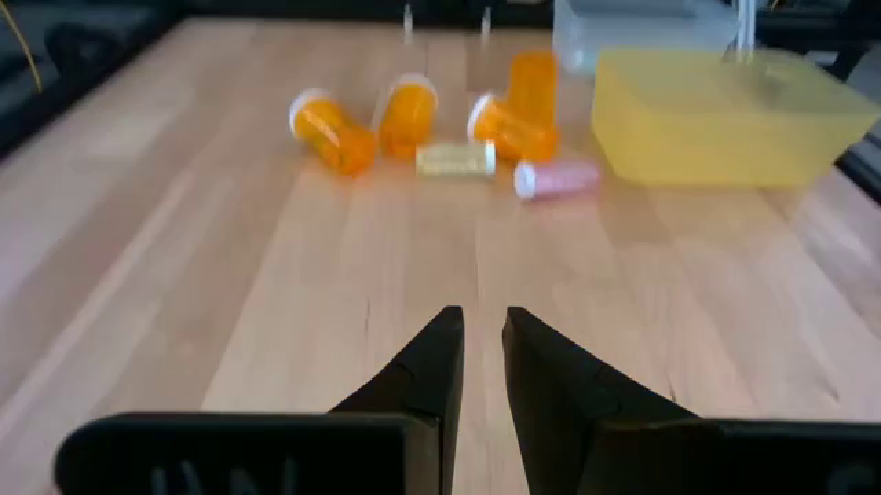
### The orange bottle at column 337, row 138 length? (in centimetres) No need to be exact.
8 centimetres

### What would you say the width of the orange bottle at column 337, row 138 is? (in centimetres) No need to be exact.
4 centimetres

